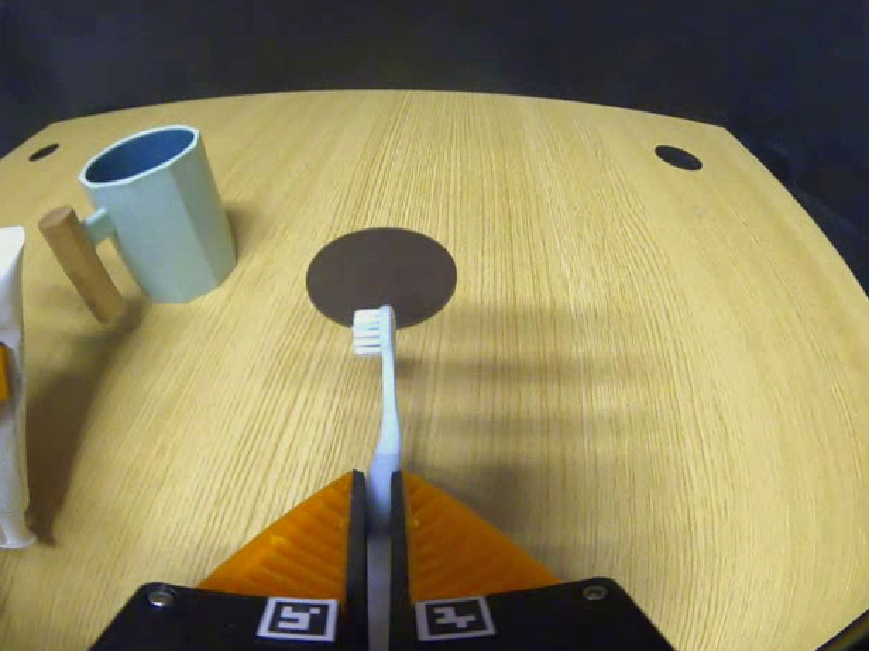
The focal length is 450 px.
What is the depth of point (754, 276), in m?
0.242
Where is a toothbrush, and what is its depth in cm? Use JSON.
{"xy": [388, 440], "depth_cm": 15.0}
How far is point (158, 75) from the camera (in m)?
0.543
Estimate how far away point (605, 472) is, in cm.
16.4
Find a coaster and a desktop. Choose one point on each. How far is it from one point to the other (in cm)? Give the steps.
Coaster: pixel (381, 276), depth ~ 26.7 cm
Desktop: pixel (663, 400), depth ~ 18.6 cm
Gap across the image ~ 15.8 cm
Depth gap = 26.7 - 18.6 = 8.1 cm
Total distance = sqrt(gap across the image**2 + depth gap**2) = sqrt(15.8**2 + 8.1**2) = 17.8 cm
